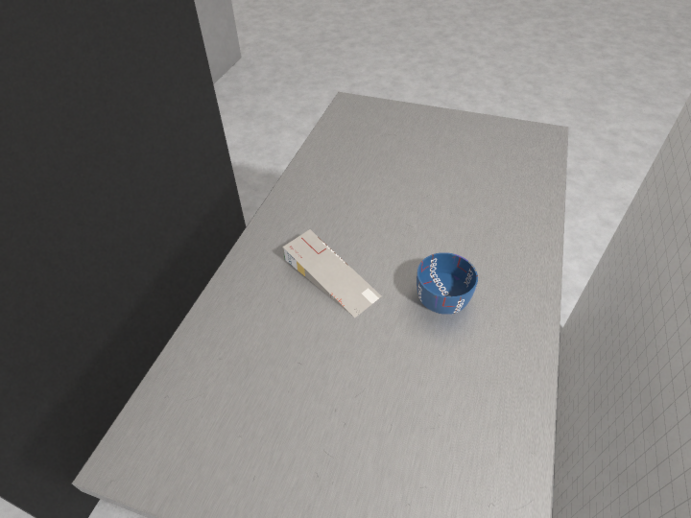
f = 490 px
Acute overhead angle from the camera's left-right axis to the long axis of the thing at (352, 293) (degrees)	46
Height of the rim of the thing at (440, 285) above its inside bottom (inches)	1.5
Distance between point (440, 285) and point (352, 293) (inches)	5.1
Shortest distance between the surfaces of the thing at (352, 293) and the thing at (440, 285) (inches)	2.0
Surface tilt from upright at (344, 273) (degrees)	80
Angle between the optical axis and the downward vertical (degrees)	43
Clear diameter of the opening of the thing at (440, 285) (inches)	3.1
